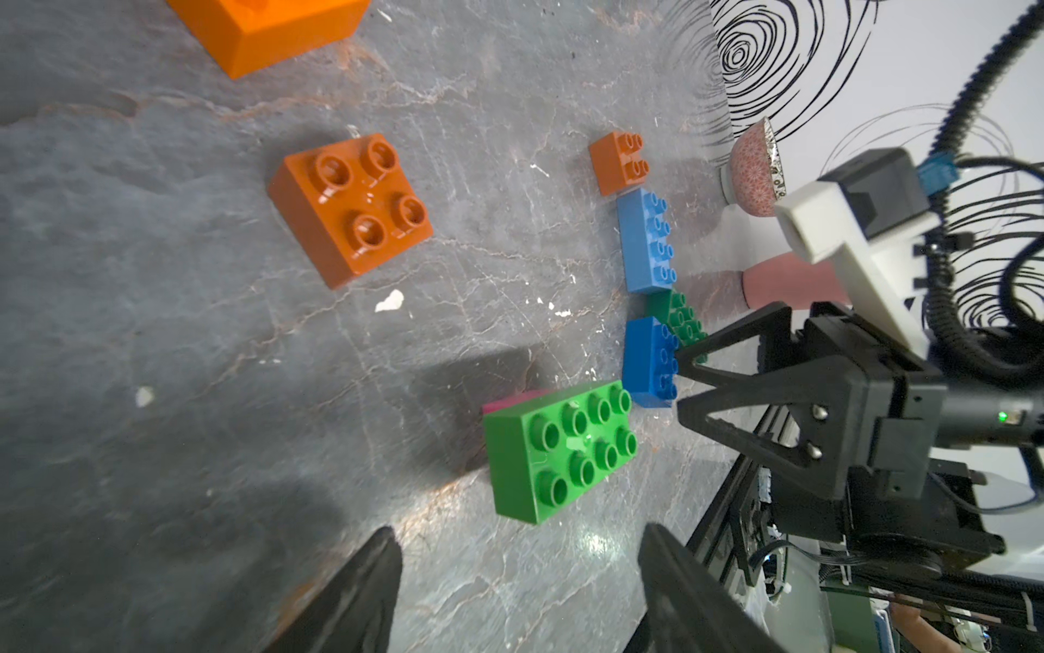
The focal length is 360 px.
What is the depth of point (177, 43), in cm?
9.3
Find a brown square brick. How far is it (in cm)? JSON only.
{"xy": [351, 208], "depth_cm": 10.1}
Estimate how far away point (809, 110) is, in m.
0.554
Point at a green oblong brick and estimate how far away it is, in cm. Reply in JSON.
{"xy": [557, 450], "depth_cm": 11.9}
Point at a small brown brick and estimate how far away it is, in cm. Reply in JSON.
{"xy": [619, 161], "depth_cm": 23.0}
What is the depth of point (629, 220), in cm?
25.2
